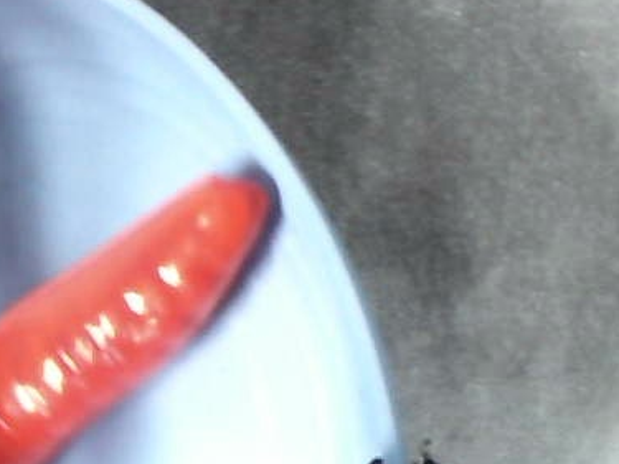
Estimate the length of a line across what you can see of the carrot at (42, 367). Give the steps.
Actual size ≈ 3.1 cm
Endpoints: (0, 315), (87, 423)
Size in the image = √((87 - 0)² + (423 - 315)²) = 139 px
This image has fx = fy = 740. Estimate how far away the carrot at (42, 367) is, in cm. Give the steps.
Depth = focal length · actual size / size in the image = 740 · 3.1 / 139 = 16.5 cm
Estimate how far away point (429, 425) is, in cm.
21.0
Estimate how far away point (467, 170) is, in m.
0.20
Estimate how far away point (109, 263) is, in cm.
15.8
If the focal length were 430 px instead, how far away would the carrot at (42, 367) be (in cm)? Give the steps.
Depth = focal length · actual size / size in the image = 430 · 3.1 / 139 = 9.6 cm
